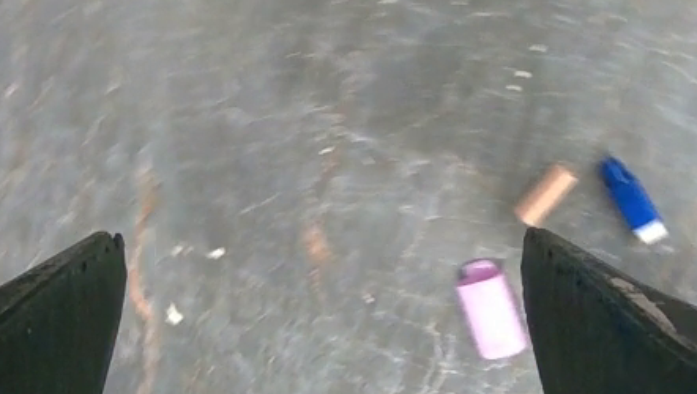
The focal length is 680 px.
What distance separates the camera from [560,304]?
12.5 centimetres

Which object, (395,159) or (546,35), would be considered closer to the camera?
(546,35)

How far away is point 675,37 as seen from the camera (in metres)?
0.299

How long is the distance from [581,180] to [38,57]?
296 mm

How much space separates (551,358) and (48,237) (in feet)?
1.121

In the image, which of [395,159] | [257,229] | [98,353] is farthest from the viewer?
[257,229]

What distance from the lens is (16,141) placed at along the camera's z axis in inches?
15.28

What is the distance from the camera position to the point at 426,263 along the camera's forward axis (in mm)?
346

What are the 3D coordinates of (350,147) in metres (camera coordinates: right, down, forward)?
(0.001, -0.025, 0.343)

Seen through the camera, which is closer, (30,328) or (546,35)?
(30,328)

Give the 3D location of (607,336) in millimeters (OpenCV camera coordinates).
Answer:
(39, 21, 104)

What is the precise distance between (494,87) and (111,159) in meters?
0.211

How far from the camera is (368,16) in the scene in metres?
0.328

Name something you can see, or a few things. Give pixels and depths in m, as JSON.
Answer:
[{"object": "blue cap", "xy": [631, 200], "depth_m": 0.306}, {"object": "pink cap", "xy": [489, 312], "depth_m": 0.326}, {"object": "tan cap", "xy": [547, 194], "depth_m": 0.317}]

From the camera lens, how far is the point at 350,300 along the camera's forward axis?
0.360 meters

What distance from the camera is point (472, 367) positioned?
35.2 cm

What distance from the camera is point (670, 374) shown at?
8.6cm

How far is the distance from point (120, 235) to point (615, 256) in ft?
0.855
